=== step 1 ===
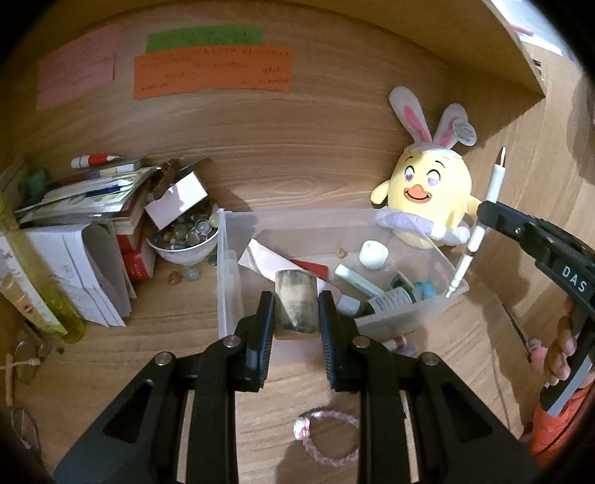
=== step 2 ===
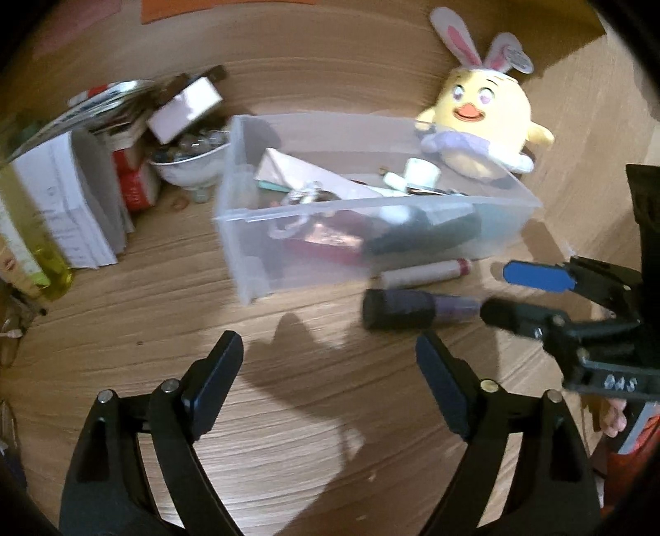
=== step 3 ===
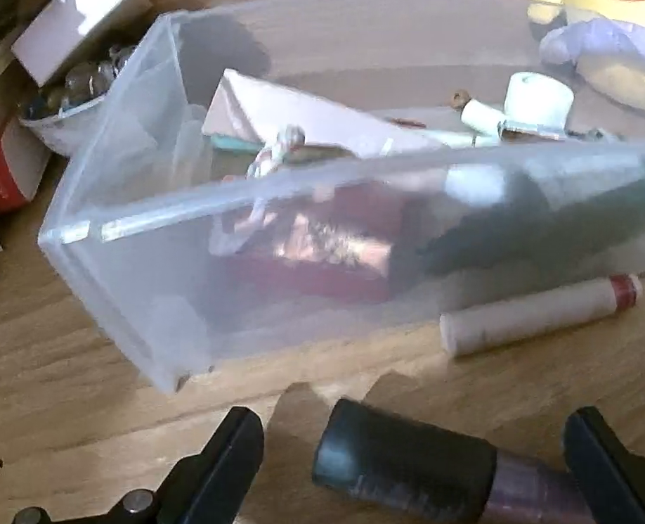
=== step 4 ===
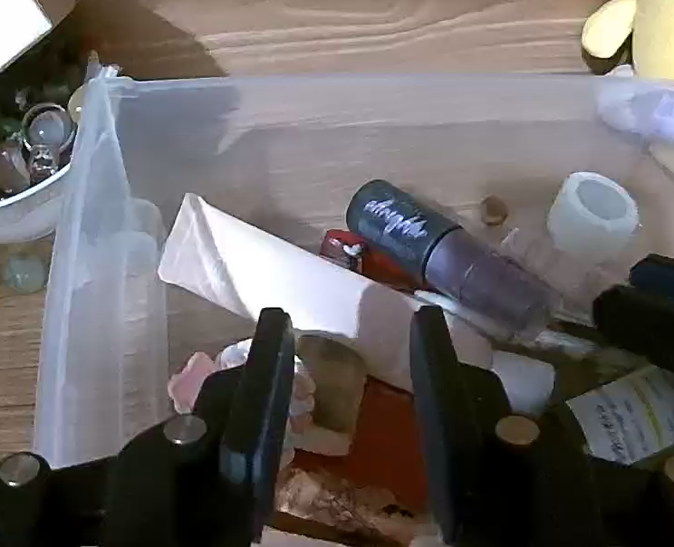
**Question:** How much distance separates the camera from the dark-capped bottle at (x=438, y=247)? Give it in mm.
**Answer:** 199 mm

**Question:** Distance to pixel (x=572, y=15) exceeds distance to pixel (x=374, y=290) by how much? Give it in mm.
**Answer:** 114 mm

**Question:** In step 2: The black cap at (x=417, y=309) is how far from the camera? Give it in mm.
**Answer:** 150 mm

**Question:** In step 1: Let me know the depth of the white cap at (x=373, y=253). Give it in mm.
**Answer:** 307 mm

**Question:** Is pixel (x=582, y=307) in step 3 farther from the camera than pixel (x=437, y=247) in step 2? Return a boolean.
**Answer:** False

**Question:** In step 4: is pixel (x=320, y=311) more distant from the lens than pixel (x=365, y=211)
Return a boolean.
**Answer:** False

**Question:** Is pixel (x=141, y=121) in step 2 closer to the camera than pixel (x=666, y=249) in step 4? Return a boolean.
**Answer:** True

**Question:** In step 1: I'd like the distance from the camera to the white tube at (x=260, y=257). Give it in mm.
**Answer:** 260 mm

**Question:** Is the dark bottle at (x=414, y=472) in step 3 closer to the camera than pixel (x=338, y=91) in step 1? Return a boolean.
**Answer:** True

